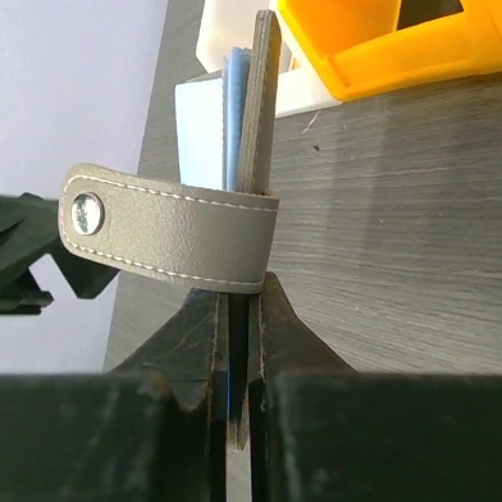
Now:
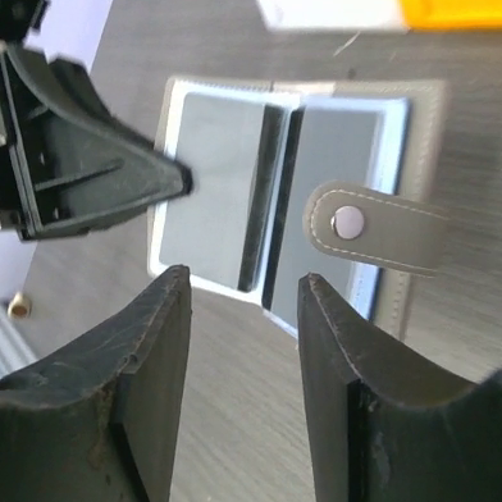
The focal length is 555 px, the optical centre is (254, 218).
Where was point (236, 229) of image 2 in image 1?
hidden
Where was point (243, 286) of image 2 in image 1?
hidden
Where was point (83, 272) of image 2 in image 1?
hidden
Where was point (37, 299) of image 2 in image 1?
hidden
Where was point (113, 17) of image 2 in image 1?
[147, 132]
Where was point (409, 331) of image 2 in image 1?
hidden
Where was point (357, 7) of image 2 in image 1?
[297, 91]
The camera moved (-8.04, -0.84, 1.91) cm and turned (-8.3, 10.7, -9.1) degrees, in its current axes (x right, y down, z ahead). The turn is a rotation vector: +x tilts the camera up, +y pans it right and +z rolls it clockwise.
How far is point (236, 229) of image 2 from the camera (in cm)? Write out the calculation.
Same point in image 1: hidden, so can't triangulate
Depth: about 25.5 cm
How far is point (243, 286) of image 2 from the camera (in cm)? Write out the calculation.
Same point in image 1: hidden, so can't triangulate
Depth: about 25.5 cm
